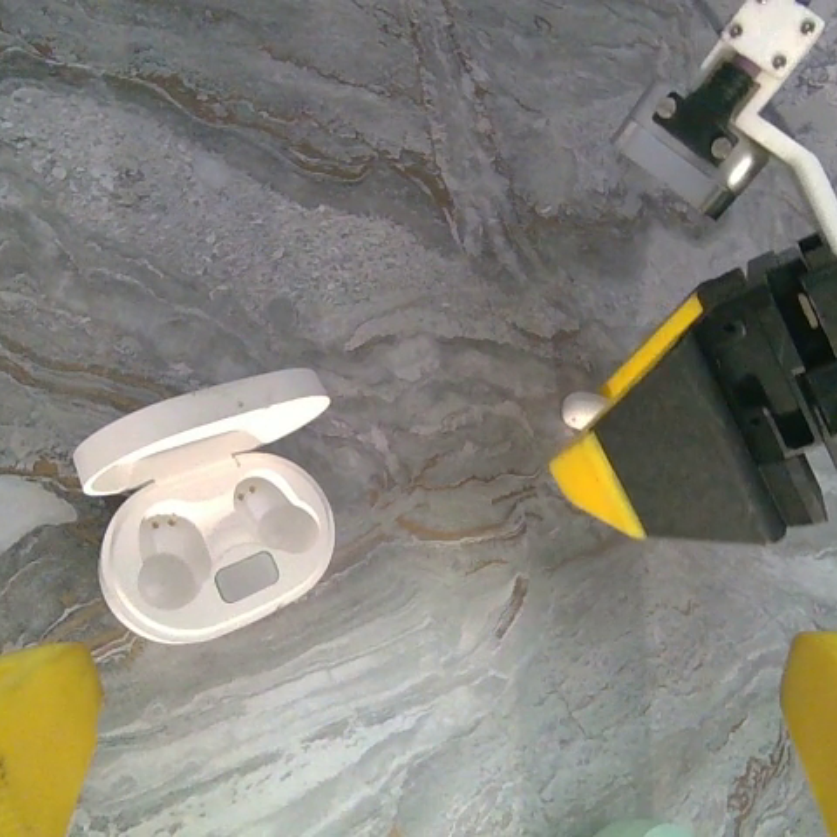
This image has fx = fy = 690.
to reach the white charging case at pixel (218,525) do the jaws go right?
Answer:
no
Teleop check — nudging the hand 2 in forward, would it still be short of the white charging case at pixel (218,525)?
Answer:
yes
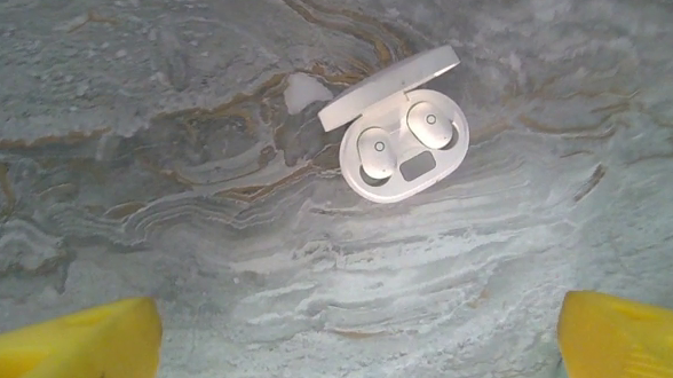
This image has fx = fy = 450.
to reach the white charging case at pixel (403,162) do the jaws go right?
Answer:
yes
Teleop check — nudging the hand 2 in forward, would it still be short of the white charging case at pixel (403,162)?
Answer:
yes
